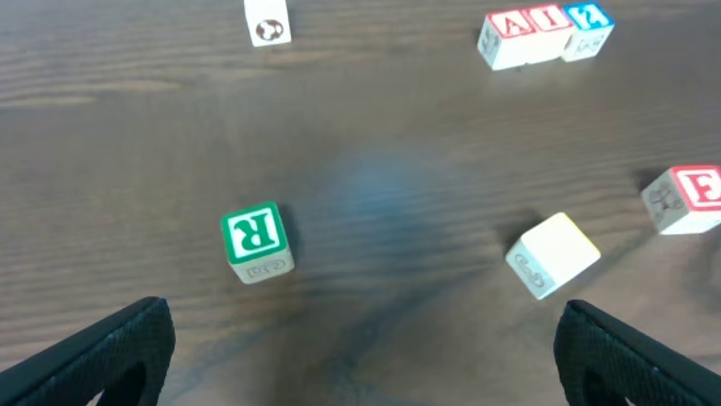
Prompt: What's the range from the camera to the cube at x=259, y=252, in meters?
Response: Approximately 0.211 m.

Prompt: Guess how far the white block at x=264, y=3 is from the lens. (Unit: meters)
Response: Estimated at 0.318 m.

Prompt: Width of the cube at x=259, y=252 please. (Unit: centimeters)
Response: Around 3.1 cm, I'd say.

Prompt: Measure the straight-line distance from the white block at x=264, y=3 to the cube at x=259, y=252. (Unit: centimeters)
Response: Looks like 20.1 cm.

